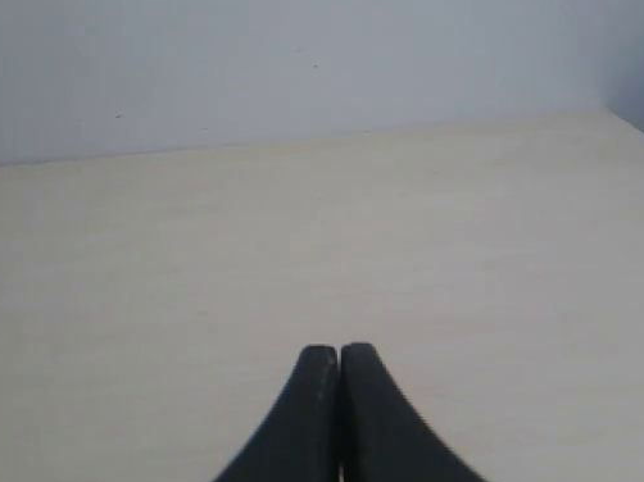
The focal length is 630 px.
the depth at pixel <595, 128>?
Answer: Depth: 27 inches.
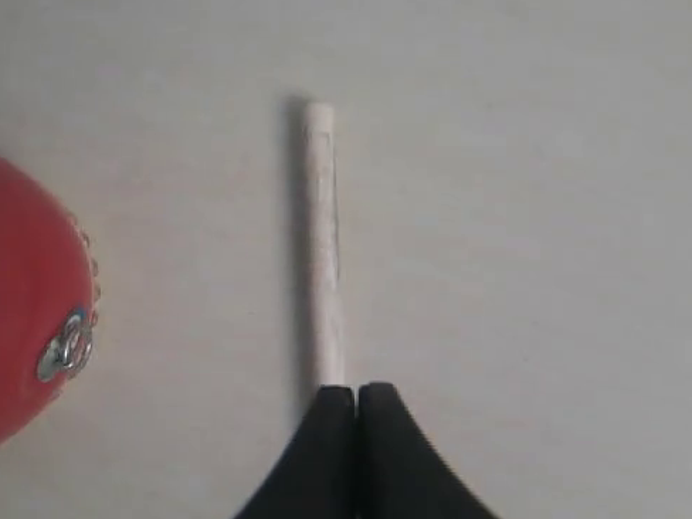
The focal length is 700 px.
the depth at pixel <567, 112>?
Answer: Depth: 12 inches.
